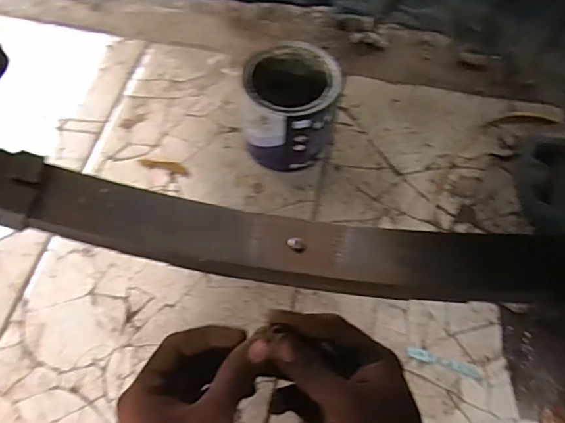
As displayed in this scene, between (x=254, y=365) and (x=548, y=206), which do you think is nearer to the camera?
(x=254, y=365)

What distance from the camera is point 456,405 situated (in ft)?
2.182

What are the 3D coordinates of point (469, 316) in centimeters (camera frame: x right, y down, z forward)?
(27.4, 15.3, 72.3)

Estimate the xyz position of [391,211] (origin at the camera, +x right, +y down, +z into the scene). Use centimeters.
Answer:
(17.5, -0.1, 78.9)

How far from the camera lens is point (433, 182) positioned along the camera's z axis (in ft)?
2.681

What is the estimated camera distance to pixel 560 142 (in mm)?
779

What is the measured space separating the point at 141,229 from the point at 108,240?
1.29 inches

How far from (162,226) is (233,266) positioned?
0.081 m

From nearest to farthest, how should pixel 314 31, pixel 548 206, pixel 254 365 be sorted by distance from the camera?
pixel 254 365
pixel 548 206
pixel 314 31

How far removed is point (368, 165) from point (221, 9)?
442 millimetres

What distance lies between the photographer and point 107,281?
0.728 metres

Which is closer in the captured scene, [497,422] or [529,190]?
[497,422]

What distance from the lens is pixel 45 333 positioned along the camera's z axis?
27.25 inches

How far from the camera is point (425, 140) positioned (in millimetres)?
850

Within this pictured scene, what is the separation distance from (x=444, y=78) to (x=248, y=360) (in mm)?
780

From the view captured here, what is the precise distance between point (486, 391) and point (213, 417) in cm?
51.5

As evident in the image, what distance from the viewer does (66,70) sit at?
876 millimetres

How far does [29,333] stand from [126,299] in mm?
141

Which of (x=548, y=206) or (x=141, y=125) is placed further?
(x=141, y=125)

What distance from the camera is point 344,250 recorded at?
1.634 ft

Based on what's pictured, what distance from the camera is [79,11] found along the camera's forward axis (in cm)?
96.4

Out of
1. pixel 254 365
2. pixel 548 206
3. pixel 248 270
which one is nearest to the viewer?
pixel 254 365

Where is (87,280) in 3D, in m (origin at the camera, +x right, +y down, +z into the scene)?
(-0.293, 0.105, 0.730)
